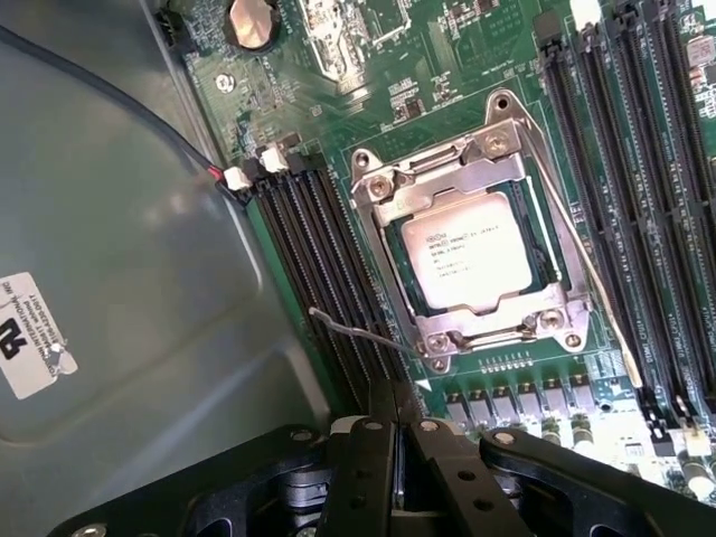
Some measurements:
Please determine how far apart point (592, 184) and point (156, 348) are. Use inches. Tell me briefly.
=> Straight line: 6.4 in.
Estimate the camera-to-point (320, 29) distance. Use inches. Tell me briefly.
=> Roughly 6.7 in from the viewpoint.
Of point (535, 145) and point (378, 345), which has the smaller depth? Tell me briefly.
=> Point (535, 145) is the nearer one.
